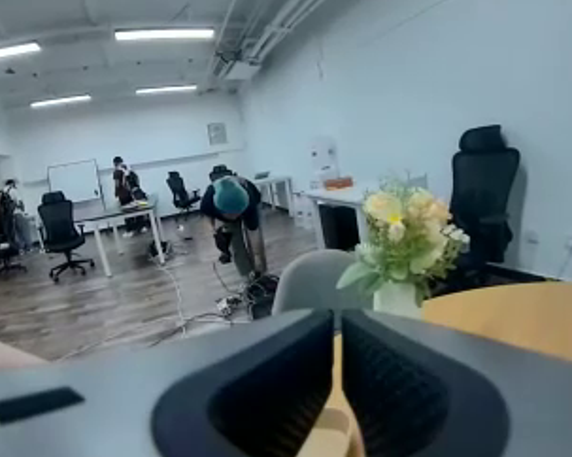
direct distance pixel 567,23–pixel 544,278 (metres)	1.68
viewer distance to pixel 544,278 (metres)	1.53
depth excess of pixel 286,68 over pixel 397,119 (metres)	1.83
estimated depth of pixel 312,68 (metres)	3.53
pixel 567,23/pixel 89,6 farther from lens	pixel 89,6
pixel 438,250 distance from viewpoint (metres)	0.29
